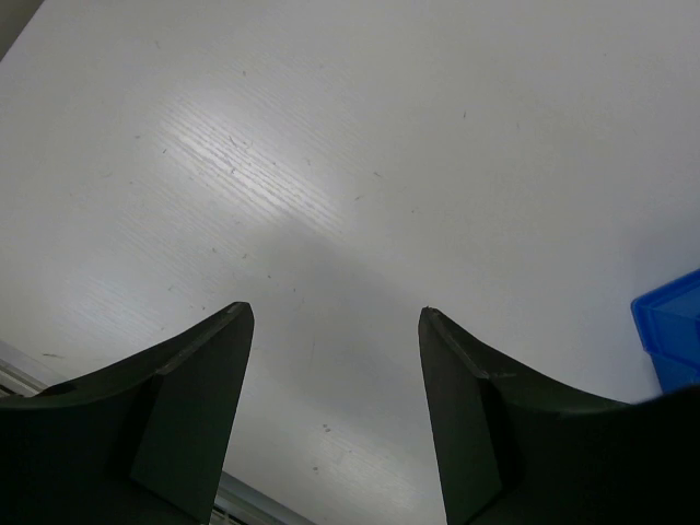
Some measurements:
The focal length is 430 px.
What is the Euclidean distance from the gripper fingertips to the blue compartmented plastic tray at x=667, y=312? (in inches) Answer: 14.6
